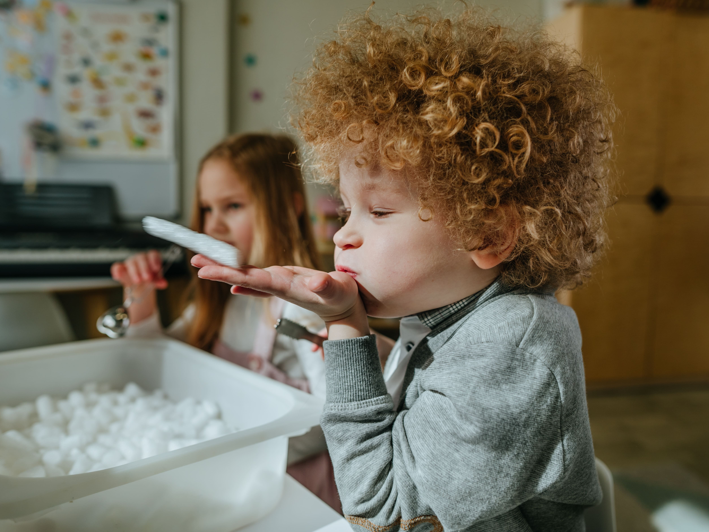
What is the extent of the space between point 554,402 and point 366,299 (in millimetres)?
185

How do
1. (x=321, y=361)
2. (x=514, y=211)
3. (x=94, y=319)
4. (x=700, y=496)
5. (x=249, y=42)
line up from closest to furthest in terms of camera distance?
(x=514, y=211) < (x=321, y=361) < (x=700, y=496) < (x=94, y=319) < (x=249, y=42)

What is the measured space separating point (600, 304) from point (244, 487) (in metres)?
2.35

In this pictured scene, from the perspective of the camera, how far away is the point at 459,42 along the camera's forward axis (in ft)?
1.59

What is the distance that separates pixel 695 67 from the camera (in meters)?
2.51

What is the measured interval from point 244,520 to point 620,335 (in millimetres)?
2440

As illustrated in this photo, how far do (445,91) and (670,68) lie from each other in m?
2.56

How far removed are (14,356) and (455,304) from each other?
63cm

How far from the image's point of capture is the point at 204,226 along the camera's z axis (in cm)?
107

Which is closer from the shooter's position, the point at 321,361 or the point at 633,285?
the point at 321,361

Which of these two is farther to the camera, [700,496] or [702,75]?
[702,75]

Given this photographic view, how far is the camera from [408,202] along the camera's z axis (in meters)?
0.48

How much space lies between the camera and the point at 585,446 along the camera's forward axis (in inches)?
19.3

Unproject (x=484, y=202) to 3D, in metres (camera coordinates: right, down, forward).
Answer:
(0.11, -0.05, 0.46)

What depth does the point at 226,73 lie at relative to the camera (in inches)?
96.1

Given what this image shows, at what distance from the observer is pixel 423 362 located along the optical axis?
1.77 ft

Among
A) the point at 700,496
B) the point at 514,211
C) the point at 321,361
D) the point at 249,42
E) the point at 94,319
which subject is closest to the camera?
the point at 514,211

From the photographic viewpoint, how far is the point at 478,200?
1.52 ft

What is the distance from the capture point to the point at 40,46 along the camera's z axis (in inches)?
90.7

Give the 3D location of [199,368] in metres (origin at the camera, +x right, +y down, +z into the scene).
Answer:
(-0.22, 0.15, 0.77)

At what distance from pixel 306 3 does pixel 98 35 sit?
0.91 m

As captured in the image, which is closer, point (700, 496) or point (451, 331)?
point (451, 331)

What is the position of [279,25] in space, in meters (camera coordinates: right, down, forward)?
(-0.34, -1.10, 2.49)
